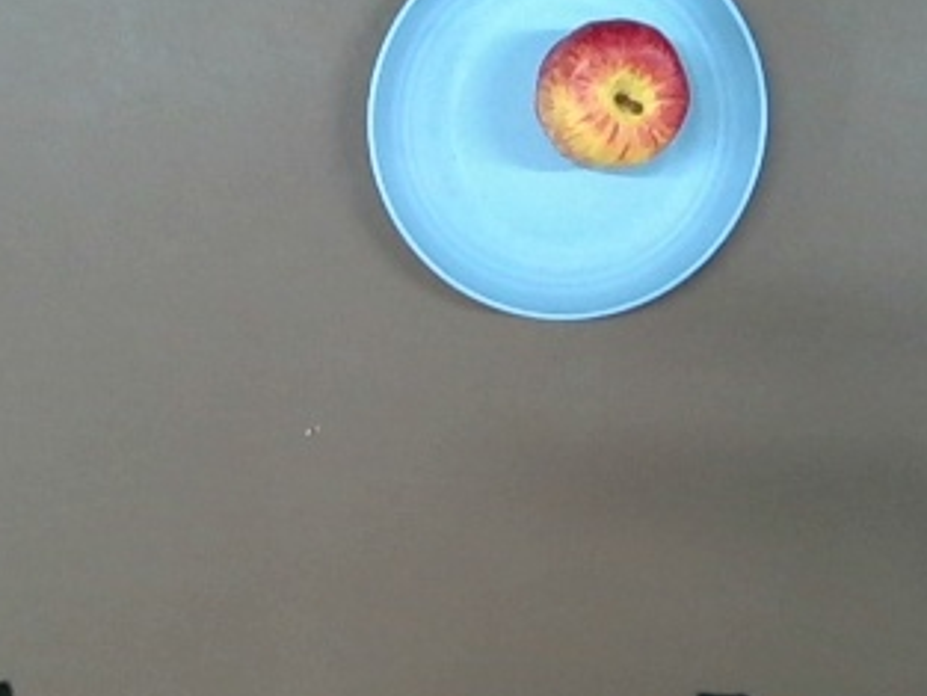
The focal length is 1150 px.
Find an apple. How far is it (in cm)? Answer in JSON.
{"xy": [611, 84], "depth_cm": 53.4}
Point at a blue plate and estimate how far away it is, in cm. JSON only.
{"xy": [540, 238], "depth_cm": 60.1}
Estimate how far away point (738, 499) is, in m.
0.629
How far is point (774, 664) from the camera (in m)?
0.644
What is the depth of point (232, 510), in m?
0.641
